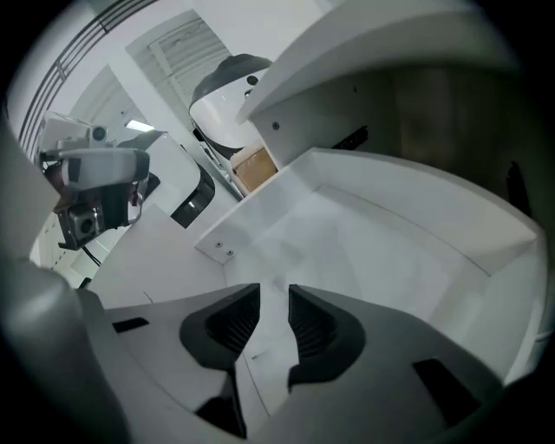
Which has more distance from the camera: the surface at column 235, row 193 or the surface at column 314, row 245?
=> surface at column 235, row 193
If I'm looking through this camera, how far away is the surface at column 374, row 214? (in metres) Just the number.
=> 0.165
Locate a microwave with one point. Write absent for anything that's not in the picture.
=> absent
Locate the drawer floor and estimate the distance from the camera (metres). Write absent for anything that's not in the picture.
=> column 390, row 251, 0.125 meters
